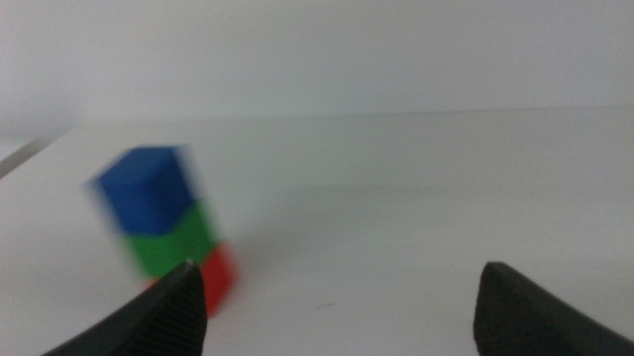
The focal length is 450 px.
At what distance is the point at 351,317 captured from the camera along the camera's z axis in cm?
36.2

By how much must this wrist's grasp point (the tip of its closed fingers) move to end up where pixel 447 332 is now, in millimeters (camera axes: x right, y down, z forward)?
(94, 81, 212)

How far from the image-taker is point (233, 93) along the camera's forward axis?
697mm

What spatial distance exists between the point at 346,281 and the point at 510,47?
356 millimetres

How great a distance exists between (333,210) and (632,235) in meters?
0.268

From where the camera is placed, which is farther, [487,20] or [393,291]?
[487,20]

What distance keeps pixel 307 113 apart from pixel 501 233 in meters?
0.352

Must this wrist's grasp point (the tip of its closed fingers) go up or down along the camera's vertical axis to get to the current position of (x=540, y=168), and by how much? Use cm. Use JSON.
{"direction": "up", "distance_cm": 4.4}

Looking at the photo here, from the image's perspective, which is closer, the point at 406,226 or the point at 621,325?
the point at 621,325

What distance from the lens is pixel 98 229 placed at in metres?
0.541

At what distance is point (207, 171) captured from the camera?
0.603 m

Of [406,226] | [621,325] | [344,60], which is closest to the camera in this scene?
[621,325]

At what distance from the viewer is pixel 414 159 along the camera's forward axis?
1.744 feet

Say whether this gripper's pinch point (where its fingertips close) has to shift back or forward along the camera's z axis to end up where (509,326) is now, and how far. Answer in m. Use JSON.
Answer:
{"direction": "back", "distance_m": 0.019}

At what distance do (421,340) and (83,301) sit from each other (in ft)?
1.074

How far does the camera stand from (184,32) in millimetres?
664

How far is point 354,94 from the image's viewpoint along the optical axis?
0.629 metres

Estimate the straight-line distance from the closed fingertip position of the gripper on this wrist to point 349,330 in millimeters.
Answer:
250

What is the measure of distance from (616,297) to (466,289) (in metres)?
0.105

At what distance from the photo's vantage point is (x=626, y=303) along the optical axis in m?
0.325

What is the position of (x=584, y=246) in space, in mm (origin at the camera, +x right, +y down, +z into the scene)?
(230, 56, 377)

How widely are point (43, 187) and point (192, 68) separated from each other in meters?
0.281

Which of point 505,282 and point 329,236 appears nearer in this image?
point 505,282

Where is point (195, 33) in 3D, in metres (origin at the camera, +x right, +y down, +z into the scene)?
(-0.168, -0.216, 0.659)

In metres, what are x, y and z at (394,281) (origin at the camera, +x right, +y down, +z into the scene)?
(0.072, 0.087, 0.385)

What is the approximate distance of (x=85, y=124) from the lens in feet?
2.709

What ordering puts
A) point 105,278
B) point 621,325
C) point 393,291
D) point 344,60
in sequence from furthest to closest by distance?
point 344,60
point 105,278
point 393,291
point 621,325
